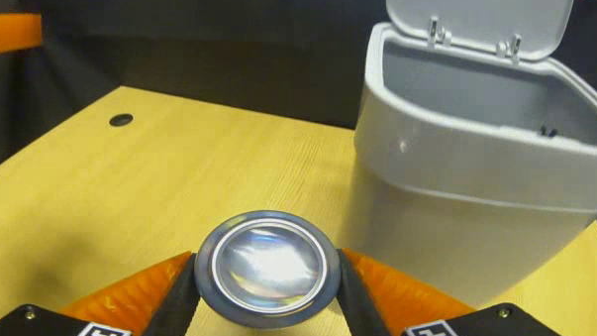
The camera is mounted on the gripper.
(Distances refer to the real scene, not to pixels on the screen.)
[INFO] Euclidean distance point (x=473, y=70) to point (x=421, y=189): 19.0 centimetres
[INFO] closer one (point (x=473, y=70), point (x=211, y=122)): Point (x=473, y=70)
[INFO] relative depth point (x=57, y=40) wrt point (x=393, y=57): 25.5 centimetres
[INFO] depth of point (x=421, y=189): 16.4 centimetres
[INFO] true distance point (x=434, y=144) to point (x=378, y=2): 38.9 centimetres
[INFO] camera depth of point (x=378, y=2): 41.4 centimetres
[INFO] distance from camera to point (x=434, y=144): 14.3 centimetres
